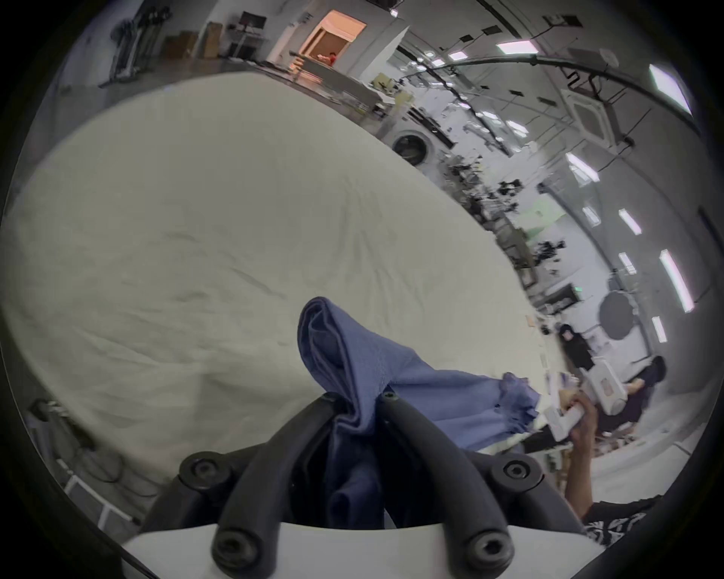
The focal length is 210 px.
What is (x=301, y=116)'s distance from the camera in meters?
0.50

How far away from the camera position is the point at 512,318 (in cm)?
71.1

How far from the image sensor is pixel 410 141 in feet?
5.69

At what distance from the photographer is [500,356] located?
48.9 cm

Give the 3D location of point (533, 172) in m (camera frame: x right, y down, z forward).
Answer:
(5.657, -3.890, 4.877)

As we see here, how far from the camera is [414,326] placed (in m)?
0.33

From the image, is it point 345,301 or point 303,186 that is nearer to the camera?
point 345,301

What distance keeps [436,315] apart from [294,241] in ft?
0.92

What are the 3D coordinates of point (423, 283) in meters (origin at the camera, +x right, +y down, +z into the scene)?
(0.120, -0.012, 0.407)

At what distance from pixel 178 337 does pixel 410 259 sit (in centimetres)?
39.5

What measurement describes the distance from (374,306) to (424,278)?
0.17 metres

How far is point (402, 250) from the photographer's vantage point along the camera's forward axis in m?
0.42

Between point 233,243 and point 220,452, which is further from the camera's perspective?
point 233,243

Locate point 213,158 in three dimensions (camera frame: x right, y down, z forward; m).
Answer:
(-0.227, -0.201, 0.233)

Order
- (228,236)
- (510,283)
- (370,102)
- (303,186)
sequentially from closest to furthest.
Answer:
1. (228,236)
2. (303,186)
3. (510,283)
4. (370,102)

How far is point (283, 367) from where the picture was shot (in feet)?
0.60

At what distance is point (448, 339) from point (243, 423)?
35.0cm

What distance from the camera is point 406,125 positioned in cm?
155.9

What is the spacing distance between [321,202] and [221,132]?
0.25m

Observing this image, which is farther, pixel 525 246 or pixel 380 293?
pixel 525 246

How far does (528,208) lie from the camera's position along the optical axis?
4.49 metres

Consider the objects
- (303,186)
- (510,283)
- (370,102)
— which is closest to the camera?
(303,186)

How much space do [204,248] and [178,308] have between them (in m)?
0.07
